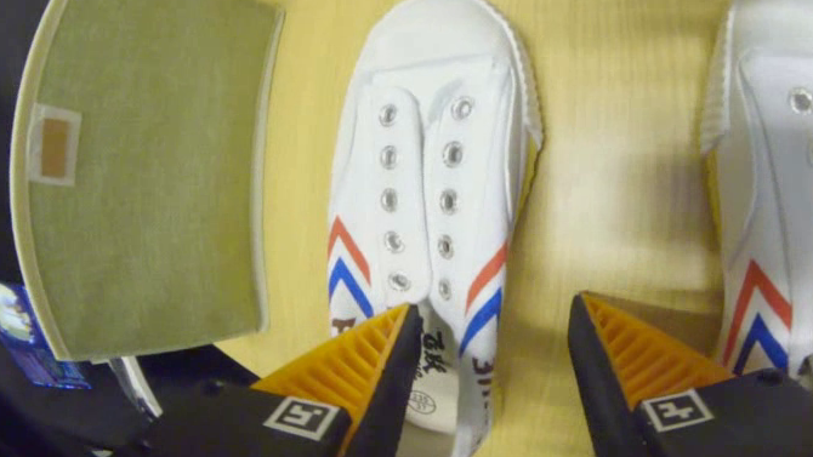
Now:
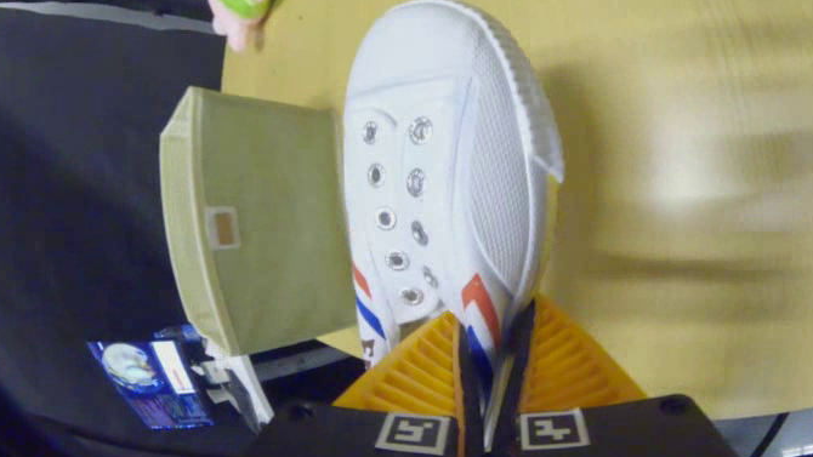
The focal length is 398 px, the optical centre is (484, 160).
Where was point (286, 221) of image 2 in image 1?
[160, 154]
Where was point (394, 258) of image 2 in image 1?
moved
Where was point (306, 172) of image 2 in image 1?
[211, 84]
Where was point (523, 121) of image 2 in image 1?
moved
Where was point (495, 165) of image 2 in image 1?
moved
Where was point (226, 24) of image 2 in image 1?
out of view
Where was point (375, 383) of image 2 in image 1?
on the gripper
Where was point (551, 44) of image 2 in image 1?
out of view
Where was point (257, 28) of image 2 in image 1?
out of view
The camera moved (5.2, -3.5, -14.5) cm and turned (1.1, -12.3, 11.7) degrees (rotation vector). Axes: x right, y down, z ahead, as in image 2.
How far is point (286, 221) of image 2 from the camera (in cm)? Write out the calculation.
Match in image 1: (160, 154)
Lens distortion: too large to triangulate
Depth: about 35.5 cm
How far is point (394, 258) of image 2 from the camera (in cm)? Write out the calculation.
Match in image 1: it moved, so can't triangulate
Depth: about 14.1 cm
